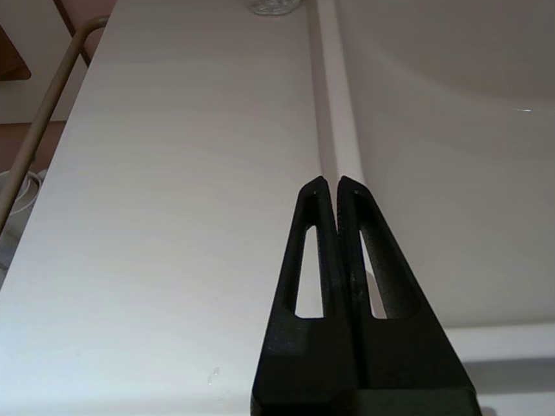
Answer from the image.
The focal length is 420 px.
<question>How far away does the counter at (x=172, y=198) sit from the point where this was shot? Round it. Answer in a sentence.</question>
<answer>I'd say 34 cm.</answer>
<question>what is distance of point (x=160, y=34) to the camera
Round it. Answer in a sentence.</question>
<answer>It's 49 cm away.</answer>
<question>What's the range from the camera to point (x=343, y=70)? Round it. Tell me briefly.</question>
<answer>31 cm.</answer>
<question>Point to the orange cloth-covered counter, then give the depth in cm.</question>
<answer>I'd need a view that shows the orange cloth-covered counter, and this one doesn't.</answer>
